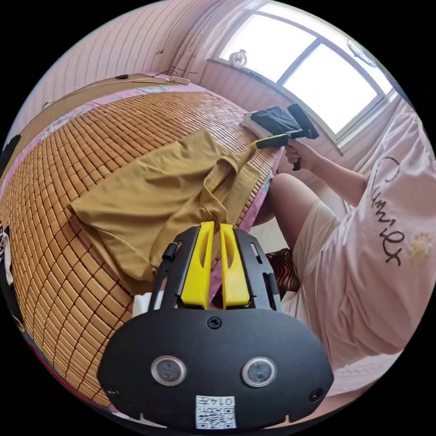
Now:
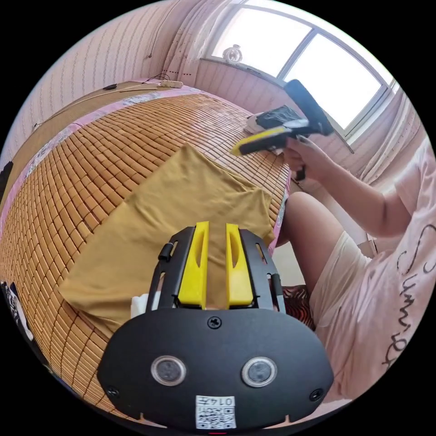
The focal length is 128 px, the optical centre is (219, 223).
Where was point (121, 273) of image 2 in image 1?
[134, 198]
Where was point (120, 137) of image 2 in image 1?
[138, 115]
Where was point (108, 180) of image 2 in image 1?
[129, 142]
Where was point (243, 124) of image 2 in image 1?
[239, 120]
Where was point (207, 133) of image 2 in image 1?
[209, 122]
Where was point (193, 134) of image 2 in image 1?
[197, 121]
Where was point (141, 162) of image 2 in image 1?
[156, 134]
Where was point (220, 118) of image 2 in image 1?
[220, 113]
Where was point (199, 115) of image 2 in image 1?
[203, 108]
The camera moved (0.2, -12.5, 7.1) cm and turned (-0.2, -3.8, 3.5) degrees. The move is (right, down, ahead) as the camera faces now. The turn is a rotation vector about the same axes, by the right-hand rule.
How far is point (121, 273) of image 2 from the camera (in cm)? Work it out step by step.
Match in image 1: (134, 198)
Lens distortion: too large to triangulate
Estimated depth ≈ 16.8 cm
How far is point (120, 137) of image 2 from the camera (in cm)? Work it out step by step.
Match in image 1: (138, 115)
Lens distortion: too large to triangulate
Estimated depth ≈ 28.4 cm
